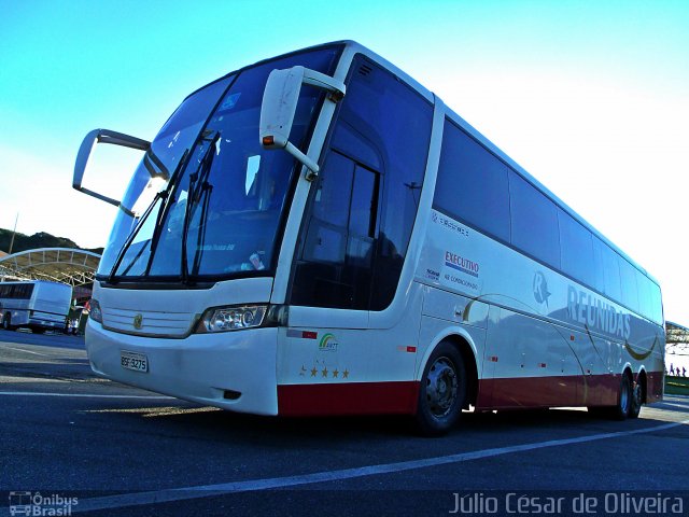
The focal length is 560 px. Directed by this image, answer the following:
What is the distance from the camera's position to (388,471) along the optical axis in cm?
396

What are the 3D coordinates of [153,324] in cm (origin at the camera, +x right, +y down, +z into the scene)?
(-157, 54, 461)

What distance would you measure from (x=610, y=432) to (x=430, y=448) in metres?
5.49

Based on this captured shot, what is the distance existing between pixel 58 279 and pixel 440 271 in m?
62.3

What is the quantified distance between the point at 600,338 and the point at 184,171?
8.86m

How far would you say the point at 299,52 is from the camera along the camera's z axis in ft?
17.6

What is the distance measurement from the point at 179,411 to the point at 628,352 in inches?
413

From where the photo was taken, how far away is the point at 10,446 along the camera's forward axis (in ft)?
11.6

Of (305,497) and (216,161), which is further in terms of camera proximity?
(216,161)

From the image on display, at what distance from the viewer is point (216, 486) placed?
3139 mm

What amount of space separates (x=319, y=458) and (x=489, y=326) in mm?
3391

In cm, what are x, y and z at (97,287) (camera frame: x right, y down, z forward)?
(-237, 27, 538)

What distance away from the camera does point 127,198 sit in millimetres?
5641

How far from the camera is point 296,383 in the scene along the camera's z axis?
4254mm

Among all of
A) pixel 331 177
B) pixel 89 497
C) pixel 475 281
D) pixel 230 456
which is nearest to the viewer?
pixel 89 497

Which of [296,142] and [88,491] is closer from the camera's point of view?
[88,491]

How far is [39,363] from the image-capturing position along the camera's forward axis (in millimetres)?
9938

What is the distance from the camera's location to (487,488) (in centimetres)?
377

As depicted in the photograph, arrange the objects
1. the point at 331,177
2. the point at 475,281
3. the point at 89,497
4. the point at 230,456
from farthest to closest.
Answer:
the point at 475,281
the point at 331,177
the point at 230,456
the point at 89,497

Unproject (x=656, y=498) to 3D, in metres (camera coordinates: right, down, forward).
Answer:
(2.26, 1.74, 4.07)

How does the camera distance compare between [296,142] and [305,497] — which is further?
[296,142]

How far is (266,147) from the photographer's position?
13.2 feet

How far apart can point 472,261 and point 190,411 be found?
3559 millimetres
